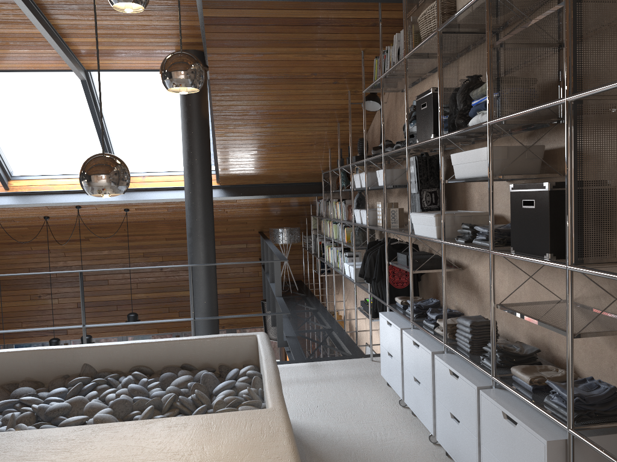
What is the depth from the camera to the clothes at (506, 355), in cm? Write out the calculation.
Opposite edges: (482, 353), (537, 356)
Physical size parallel to the image plane ≈ 27.0 cm
Size in pixels = √((537 - 482)² + (356 - 353)²) = 55 px
Focal length ≈ 530 px
Depth = focal length · physical size / size in pixels = 530 · 27.0 / 55 = 260.2 cm
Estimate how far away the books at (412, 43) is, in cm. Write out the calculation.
Opposite edges: (406, 25), (406, 54)
Physical size parallel to the image plane ≈ 20.1 cm
Size in pixels = 54 - 25 = 29 px
Depth = focal length · physical size / size in pixels = 530 · 20.1 / 29 = 367.3 cm
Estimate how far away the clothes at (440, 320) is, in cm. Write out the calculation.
Opposite edges: (423, 321), (457, 321)
Physical size parallel to the image plane ≈ 21.6 cm
Size in pixels = 457 - 423 = 34 px
Depth = focal length · physical size / size in pixels = 530 · 21.6 / 34 = 336.7 cm
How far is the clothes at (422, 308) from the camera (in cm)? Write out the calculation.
Opposite edges: (406, 310), (440, 306)
Physical size parallel to the image plane ≈ 24.0 cm
Size in pixels = √((440 - 406)² + (310 - 306)²) = 34 px
Depth = focal length · physical size / size in pixels = 530 · 24.0 / 34 = 374.1 cm
